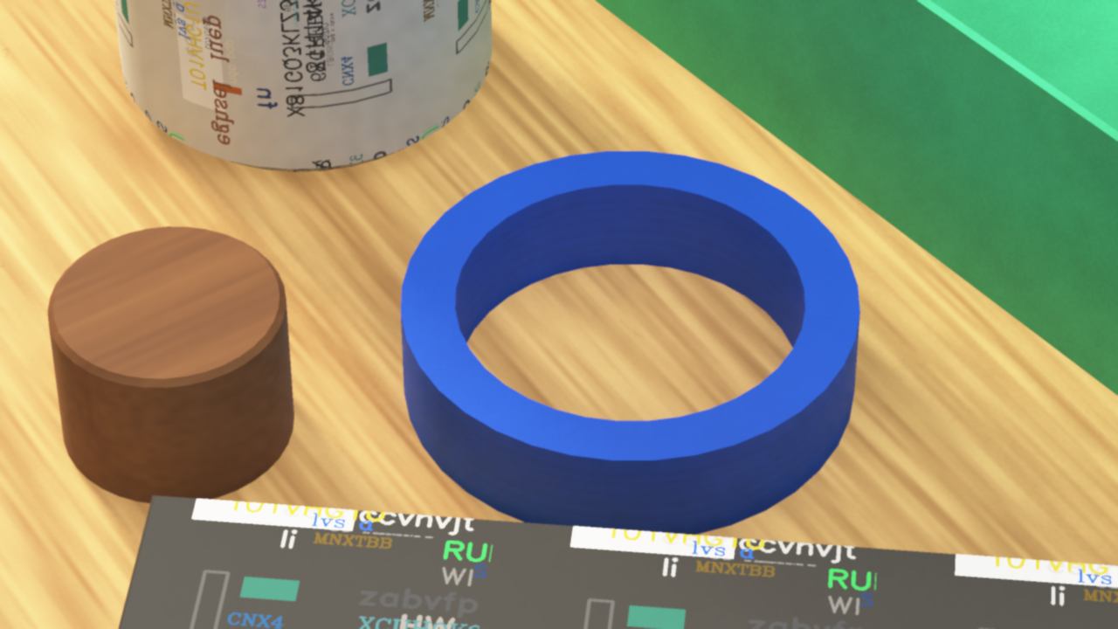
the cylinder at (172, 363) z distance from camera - 773 mm
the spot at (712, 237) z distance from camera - 839 mm
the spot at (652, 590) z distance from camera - 720 mm
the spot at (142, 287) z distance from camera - 790 mm
